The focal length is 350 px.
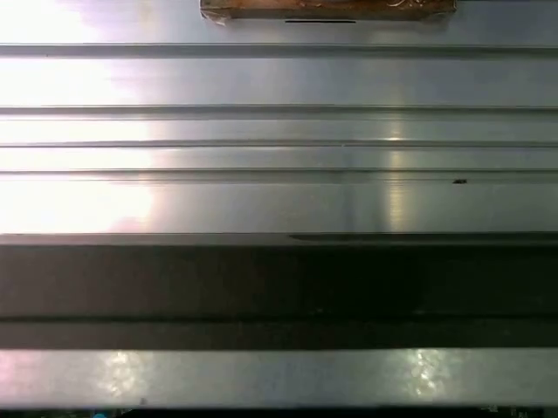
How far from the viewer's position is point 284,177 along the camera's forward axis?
22.6cm

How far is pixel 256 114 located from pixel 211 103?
0.029 m

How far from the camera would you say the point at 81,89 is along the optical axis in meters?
0.216

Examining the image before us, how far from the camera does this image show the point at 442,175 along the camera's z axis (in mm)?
227

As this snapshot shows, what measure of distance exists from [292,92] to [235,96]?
0.036 meters

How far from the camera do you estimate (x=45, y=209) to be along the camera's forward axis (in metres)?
0.217

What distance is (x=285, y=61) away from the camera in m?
0.218

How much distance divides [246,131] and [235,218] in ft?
0.184

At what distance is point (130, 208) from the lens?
21.9cm

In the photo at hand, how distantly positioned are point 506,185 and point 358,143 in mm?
103

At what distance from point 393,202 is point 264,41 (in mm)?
132

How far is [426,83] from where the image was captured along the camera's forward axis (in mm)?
220

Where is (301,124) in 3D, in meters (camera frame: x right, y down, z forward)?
(0.014, -0.053, 0.219)

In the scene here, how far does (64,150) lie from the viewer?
0.219 m

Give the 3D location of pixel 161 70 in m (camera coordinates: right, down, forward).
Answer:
(-0.074, -0.087, 0.217)

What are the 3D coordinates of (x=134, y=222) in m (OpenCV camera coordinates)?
(-0.092, 0.008, 0.220)

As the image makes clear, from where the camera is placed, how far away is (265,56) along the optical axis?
21.8cm
